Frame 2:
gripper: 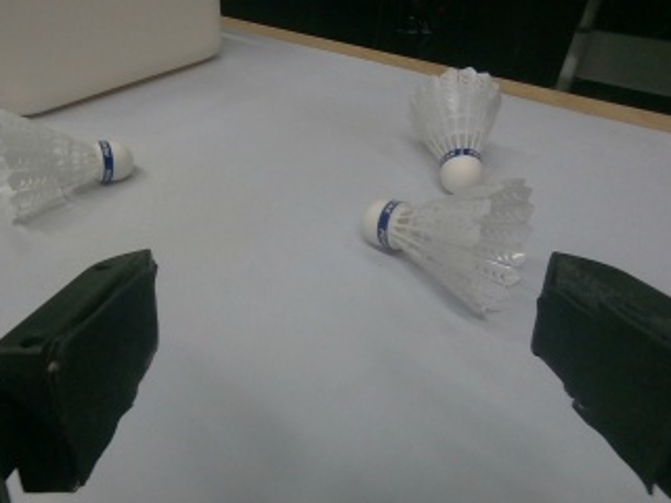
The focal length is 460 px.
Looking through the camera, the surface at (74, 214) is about 0.266 meters away.
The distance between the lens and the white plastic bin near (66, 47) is 0.349 meters.
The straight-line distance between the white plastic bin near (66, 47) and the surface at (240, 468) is 0.359 meters.
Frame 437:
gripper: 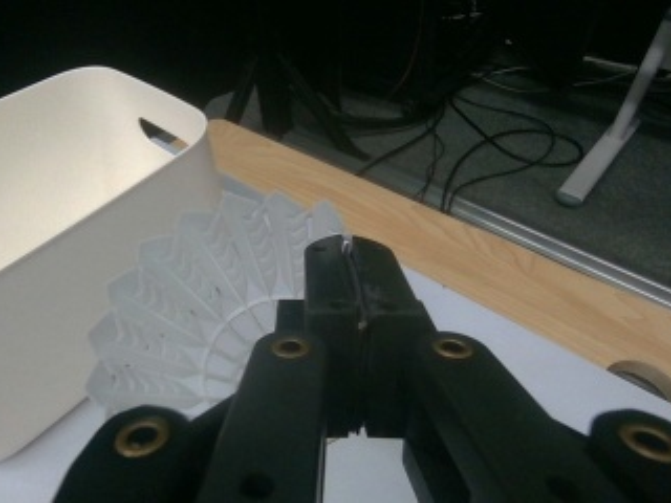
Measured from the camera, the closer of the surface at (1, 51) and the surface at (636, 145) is the surface at (1, 51).
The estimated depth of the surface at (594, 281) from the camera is 0.412 meters.
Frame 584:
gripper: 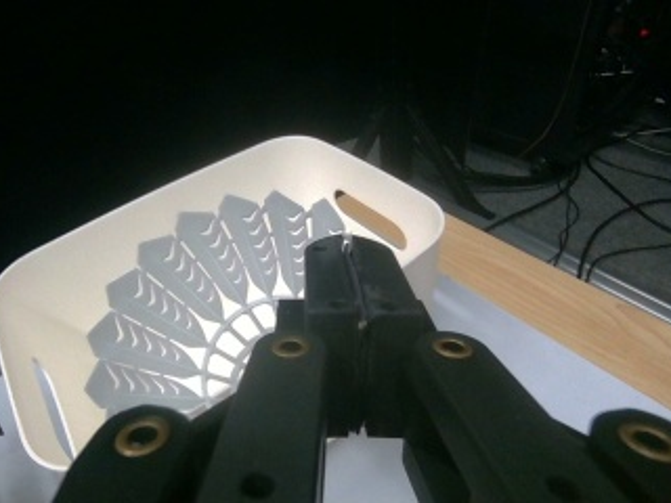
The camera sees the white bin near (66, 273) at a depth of 0.308 meters.
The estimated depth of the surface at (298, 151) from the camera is 0.379 meters.
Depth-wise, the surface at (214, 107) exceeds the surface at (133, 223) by 0.928 meters.
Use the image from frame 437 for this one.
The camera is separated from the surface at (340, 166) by 1.526 meters.
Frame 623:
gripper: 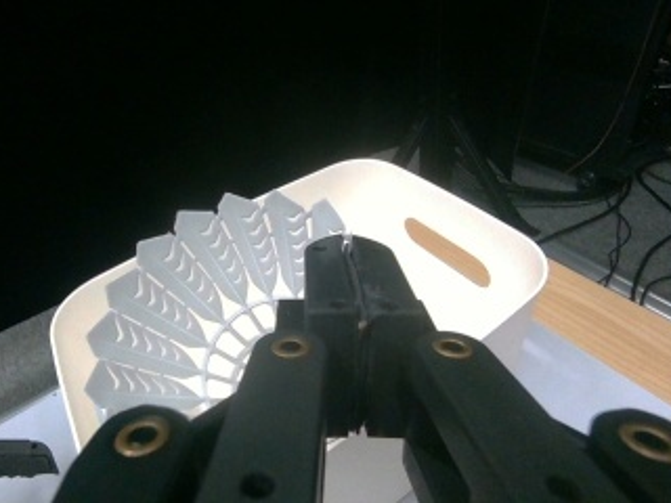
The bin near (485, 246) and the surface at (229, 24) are 1.036 meters apart.
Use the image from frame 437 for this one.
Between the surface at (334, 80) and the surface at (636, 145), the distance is 0.997 meters.
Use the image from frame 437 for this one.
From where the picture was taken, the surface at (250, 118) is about 1.646 meters away.
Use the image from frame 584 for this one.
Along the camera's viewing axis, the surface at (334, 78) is 1.447 meters out.
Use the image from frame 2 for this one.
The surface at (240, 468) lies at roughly 0.161 meters from the camera.
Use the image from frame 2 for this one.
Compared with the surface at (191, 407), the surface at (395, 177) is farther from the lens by 0.139 meters.
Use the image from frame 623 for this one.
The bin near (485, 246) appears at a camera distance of 0.301 meters.
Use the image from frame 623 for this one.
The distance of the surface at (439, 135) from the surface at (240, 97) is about 0.661 meters.
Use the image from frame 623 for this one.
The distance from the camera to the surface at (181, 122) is 1.144 meters.
